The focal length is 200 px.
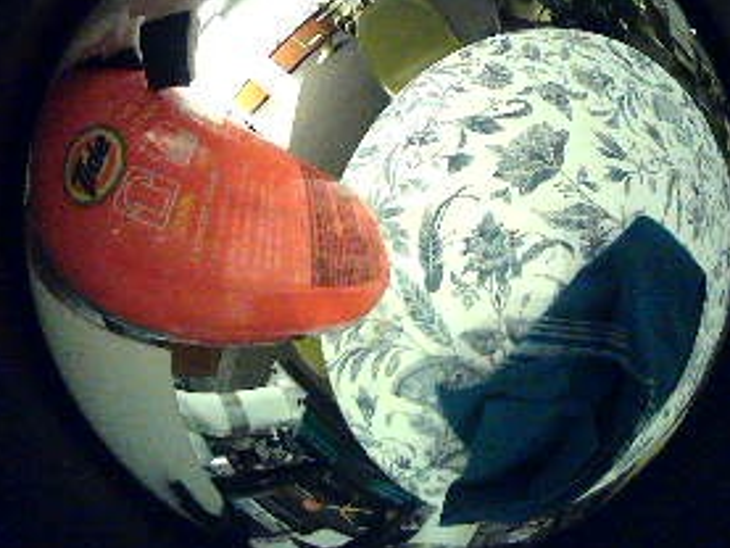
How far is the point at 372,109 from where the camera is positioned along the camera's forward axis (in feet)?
4.64

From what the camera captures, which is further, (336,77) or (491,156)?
(336,77)

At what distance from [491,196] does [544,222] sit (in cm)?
7.1

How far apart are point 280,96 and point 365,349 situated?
5095 millimetres

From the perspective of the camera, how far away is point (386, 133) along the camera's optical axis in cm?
29.6

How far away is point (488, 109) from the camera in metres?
0.19

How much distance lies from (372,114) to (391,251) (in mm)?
1779

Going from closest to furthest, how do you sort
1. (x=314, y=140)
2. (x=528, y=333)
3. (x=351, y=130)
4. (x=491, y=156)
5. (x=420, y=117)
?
(x=528, y=333) → (x=491, y=156) → (x=420, y=117) → (x=351, y=130) → (x=314, y=140)

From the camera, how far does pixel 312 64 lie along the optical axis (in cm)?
265.8

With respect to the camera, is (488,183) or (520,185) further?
(488,183)

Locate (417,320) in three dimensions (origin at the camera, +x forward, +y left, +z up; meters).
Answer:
(0.242, -0.063, -0.058)

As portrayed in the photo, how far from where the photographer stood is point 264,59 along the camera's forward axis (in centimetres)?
227.6

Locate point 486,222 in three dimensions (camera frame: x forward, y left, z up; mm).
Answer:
(201, -142, 54)

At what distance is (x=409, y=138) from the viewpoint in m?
0.27

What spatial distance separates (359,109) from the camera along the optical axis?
152.2 centimetres

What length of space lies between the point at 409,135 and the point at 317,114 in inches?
101.24

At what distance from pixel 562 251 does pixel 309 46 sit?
513.2cm

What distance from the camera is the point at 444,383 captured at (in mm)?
215

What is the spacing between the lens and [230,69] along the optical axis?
216.2 cm

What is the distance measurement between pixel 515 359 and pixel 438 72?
1.594 feet

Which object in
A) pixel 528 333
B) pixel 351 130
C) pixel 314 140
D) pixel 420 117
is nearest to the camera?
pixel 528 333

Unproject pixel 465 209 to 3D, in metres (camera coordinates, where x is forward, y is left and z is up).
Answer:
(0.216, -0.124, 0.075)

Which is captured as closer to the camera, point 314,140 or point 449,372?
point 449,372
